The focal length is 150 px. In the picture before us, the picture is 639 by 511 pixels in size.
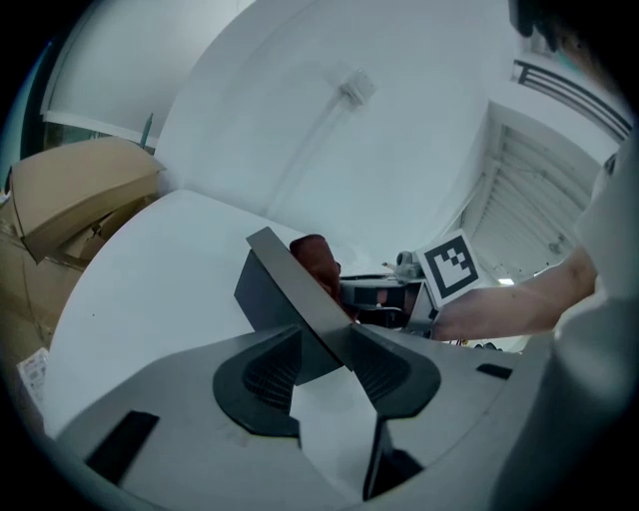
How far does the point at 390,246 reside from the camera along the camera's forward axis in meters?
1.10

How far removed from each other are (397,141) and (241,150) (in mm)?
590

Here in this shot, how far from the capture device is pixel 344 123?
1.258 ft

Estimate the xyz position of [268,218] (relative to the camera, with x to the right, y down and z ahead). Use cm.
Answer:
(-18.1, -12.0, 48.7)

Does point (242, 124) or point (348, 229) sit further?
point (348, 229)

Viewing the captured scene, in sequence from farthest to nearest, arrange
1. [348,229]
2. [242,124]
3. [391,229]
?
[391,229], [348,229], [242,124]

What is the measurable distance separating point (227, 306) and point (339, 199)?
1.726ft

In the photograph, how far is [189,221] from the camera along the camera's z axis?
0.786 ft

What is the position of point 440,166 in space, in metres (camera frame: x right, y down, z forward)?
(0.779, -0.571, 0.750)

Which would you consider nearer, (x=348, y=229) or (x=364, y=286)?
(x=364, y=286)

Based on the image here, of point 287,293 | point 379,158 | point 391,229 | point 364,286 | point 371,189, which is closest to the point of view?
point 287,293

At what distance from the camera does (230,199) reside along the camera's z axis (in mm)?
385

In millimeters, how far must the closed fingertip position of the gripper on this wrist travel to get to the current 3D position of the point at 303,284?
39

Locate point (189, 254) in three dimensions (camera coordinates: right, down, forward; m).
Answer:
(-0.215, 0.001, 0.199)

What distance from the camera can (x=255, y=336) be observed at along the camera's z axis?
6.7 cm

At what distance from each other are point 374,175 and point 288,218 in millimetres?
399

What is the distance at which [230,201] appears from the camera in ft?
1.27

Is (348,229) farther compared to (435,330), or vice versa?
(348,229)

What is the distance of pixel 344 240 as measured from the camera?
0.77 m

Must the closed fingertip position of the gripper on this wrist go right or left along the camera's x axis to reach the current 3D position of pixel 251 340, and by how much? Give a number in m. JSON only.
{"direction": "left", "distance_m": 0.041}

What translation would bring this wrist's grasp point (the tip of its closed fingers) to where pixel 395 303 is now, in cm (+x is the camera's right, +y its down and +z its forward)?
(7.6, 0.4, 4.6)

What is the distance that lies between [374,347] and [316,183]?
0.51 metres

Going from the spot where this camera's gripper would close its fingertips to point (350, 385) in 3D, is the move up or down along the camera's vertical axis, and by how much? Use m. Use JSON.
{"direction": "down", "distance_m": 0.200}

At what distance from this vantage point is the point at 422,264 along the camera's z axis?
134 mm

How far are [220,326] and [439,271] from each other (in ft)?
0.88

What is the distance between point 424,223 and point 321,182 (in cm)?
115.2

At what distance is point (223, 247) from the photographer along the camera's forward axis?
0.859ft
